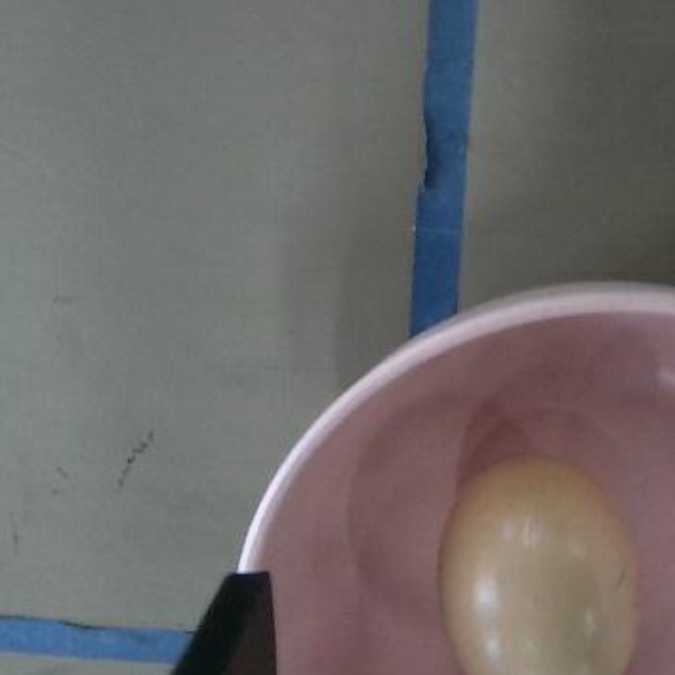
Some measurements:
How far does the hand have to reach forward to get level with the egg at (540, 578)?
~0.020 m
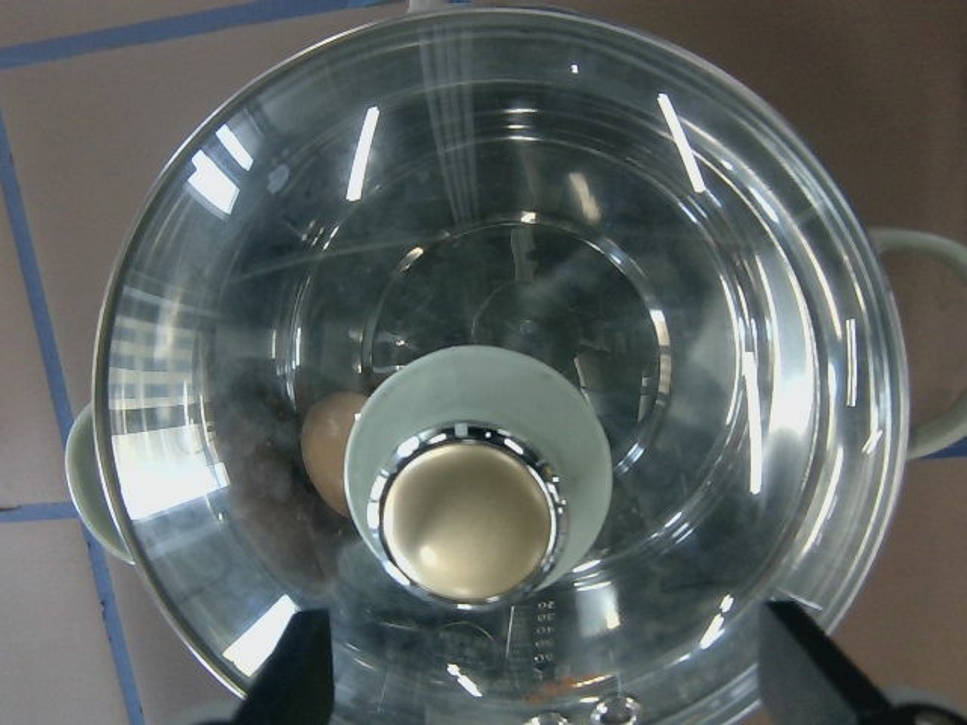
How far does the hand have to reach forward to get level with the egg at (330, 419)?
~0.124 m
